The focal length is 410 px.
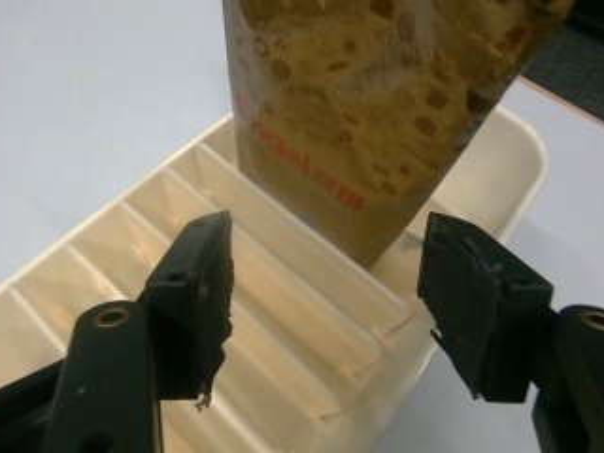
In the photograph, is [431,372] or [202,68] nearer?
[431,372]

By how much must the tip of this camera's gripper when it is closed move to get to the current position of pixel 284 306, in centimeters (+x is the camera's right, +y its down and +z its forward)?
(-1.3, 3.2, 8.6)

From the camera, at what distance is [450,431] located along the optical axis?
20.8 cm

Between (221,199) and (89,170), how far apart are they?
11.3 centimetres

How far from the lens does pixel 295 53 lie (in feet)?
0.386

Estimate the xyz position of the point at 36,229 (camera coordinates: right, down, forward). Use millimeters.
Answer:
(-156, 2, 233)

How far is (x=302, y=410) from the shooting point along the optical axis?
0.198m

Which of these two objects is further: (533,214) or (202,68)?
(202,68)

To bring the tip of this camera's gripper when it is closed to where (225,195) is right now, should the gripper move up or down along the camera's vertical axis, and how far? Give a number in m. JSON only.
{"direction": "up", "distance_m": 0.022}

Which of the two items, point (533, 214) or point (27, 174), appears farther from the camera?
point (533, 214)

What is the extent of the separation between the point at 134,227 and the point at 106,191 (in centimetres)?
6.8

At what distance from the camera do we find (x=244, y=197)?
0.625 feet

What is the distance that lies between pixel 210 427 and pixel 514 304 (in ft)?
0.527

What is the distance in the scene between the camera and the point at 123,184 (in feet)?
0.834

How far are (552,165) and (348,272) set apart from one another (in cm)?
21.2

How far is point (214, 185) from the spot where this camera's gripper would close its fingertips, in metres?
0.108

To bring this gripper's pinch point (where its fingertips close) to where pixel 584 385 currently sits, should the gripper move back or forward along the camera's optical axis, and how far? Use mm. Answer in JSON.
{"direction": "back", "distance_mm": 59}

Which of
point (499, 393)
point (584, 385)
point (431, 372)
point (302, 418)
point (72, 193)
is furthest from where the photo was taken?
point (72, 193)

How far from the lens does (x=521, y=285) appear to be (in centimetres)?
6.7

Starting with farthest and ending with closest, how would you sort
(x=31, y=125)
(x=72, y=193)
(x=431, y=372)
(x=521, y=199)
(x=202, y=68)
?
(x=202, y=68) > (x=31, y=125) > (x=72, y=193) > (x=431, y=372) > (x=521, y=199)

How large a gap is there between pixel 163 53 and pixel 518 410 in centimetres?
33.3

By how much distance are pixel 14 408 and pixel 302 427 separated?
0.157m

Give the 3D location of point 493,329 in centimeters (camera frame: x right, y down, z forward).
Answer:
(3.2, 1.7, 6.9)

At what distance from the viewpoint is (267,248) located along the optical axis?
7.44 inches

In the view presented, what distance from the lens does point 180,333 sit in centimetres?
7.1

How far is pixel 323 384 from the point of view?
196 mm

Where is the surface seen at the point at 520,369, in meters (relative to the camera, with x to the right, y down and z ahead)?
(0.037, 0.025, 0.072)
